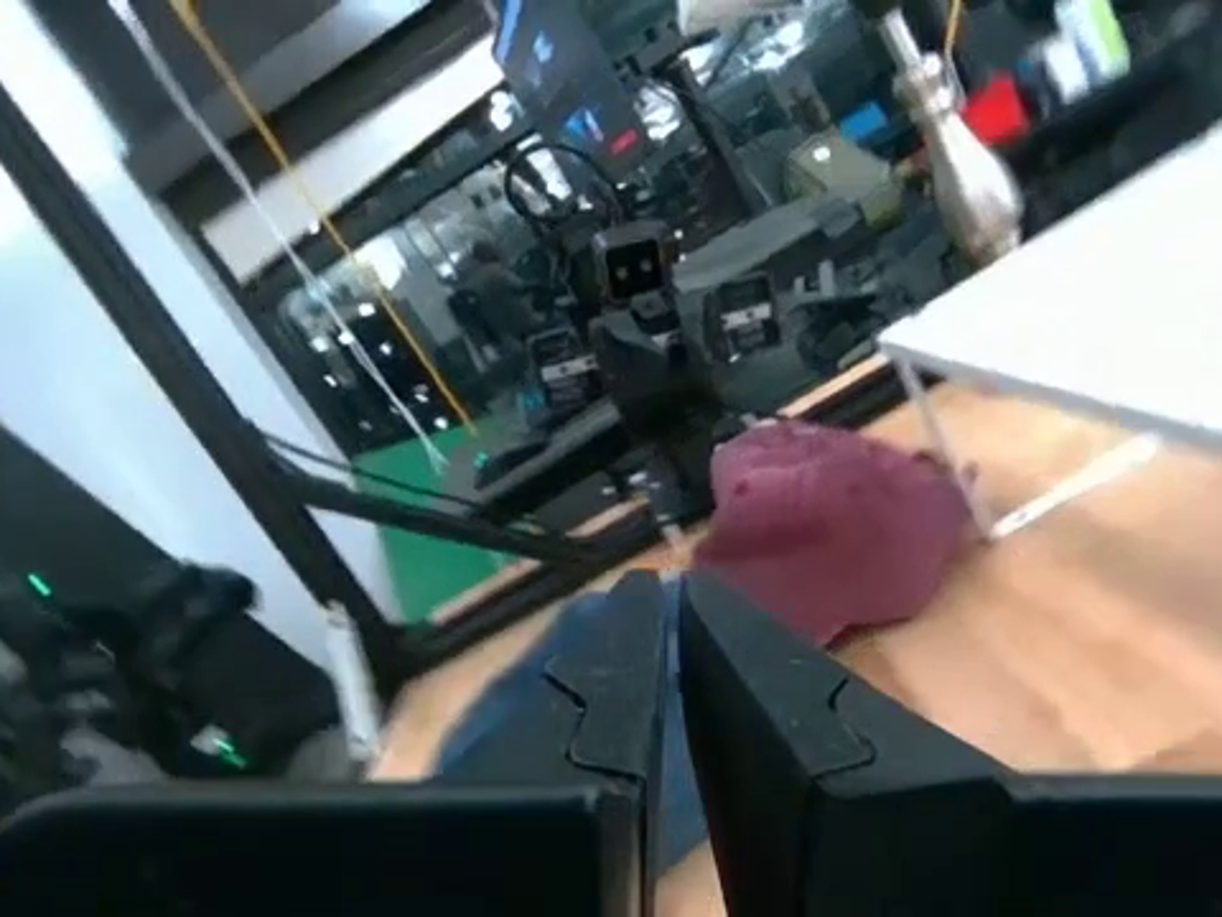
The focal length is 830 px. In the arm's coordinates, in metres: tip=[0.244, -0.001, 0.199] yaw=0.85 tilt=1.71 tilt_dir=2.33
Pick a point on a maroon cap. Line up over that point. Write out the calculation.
Maroon cap: at (843, 513)
Where the gripper would land: below the picture
Gap right in the picture ≈ 0.063 m
Gap up in the picture ≈ 0.337 m
Picture right, in the arm's axes = (cos(yaw), sin(yaw)) = (cos(0.85), sin(0.85)) = (0.660, 0.751)
Picture up, in the arm's axes = (-sin(yaw), cos(yaw)) = (-0.751, 0.660)
Move = gap right × picture right + gap up × picture up = 0.063 × (0.660, 0.751) + 0.337 × (-0.751, 0.660) = (-0.212, 0.270) m
Goal = tip + move = (0.244, -0.001) + (-0.212, 0.270) = (0.032, 0.269) m
Length of the move = √((-0.212)² + 0.270²) = 0.343 m
Lined up to begin with (within 0.02 m)? 0.343 ≥ 0.02, so no
